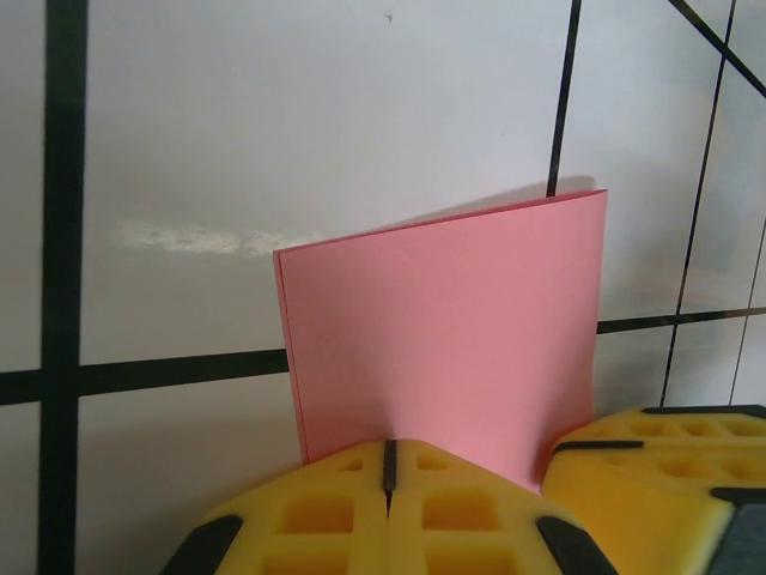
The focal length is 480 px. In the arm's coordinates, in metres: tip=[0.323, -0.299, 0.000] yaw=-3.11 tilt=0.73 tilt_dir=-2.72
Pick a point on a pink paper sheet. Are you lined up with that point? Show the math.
Pink paper sheet: at (443, 332)
Where the gripper would land, going straight down: (387, 462)
Error right in the picture ≈ 0.011 m
Error up in the picture ≈ 0.026 m
Picture right, in the arm's axes = (cos(yaw), sin(yaw)) = (cos(-3.11), sin(-3.11)) = (-1.000, -0.032)
Picture up, in the arm's axes = (-sin(yaw), cos(yaw)) = (0.032, -1.000)
Move = error right × picture right + error up × picture up = 0.011 × (-1.000, -0.032) + 0.026 × (0.032, -1.000) = (-0.010, -0.026) m
Goal = tip + move = (0.323, -0.299) + (-0.010, -0.026) = (0.313, -0.325) m
Length of the move = √((-0.010)² + (-0.026)²) = 0.028 m
Lined up (within 0.02 m)? 0.028 ≥ 0.02, so no
